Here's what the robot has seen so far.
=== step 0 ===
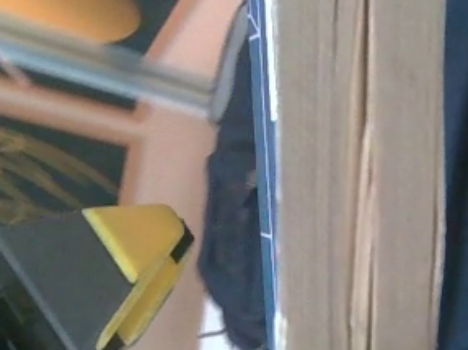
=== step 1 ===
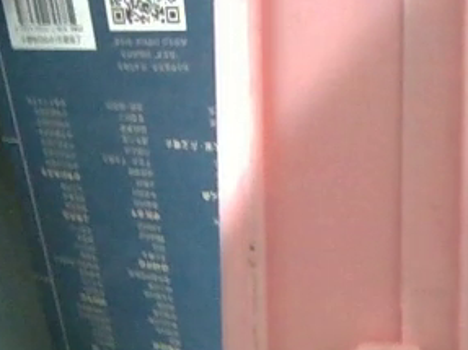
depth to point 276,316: 2.3 inches
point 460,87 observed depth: 2.2 inches
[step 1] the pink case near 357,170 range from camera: 2.3 inches
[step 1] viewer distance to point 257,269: 2.3 inches
